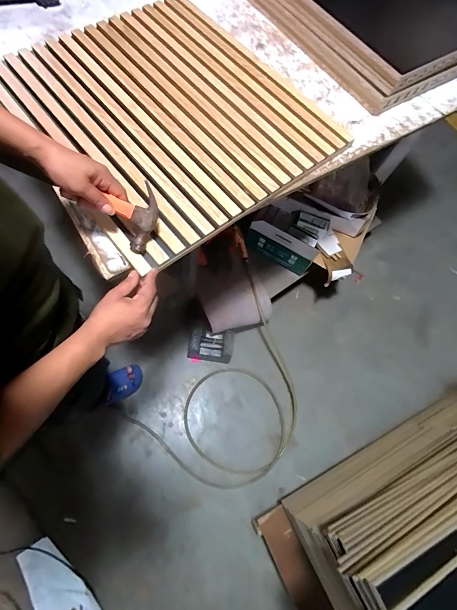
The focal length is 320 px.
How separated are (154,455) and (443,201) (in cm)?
180.7

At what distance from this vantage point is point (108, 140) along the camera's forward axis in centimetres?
56.8

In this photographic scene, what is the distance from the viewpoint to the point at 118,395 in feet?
3.69

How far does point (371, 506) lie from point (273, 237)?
31.91 inches

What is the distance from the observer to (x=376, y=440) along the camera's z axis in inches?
45.97

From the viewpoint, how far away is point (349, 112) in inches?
28.13

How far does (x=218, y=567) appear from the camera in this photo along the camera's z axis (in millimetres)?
1034

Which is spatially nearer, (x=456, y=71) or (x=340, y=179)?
(x=456, y=71)

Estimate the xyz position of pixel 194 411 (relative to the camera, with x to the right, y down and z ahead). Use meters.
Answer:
(-0.137, 0.402, 1.193)

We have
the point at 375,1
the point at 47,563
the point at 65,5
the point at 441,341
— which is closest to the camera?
the point at 65,5

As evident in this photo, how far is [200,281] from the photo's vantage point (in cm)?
120.6

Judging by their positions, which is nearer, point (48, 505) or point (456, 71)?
point (456, 71)

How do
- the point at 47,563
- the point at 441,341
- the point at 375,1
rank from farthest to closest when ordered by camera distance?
1. the point at 441,341
2. the point at 375,1
3. the point at 47,563

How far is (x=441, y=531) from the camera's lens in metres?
0.57

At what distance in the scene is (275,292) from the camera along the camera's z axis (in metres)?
1.23

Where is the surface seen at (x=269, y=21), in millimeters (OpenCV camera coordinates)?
(96, -701, 793)

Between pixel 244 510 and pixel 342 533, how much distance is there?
1.751 ft

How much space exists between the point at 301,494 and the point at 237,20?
1.32 m

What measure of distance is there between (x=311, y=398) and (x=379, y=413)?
0.25 m

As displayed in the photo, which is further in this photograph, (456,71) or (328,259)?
(328,259)

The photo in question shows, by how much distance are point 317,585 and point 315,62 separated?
1329mm

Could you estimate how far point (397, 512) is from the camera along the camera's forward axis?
665mm

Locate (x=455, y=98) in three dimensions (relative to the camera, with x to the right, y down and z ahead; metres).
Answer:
(0.527, -0.485, 0.785)
